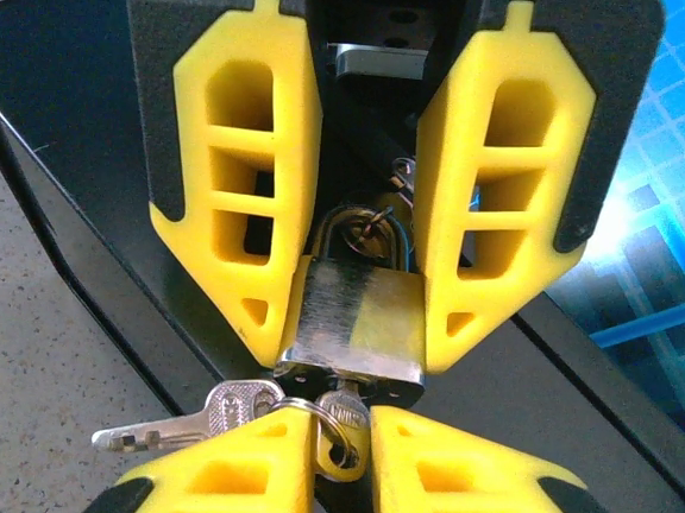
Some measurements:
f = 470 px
the surface at (567, 138) observed depth: 71 mm
greater camera distance (the surface at (0, 455), the surface at (48, 342)): the surface at (48, 342)
the surface at (516, 182)/the surface at (82, 434) farther from lens: the surface at (82, 434)
estimated depth of the surface at (459, 342): 88 mm
the surface at (155, 65) z-depth: 69 mm
the surface at (567, 138) ↔ the surface at (155, 65) distance: 63 mm
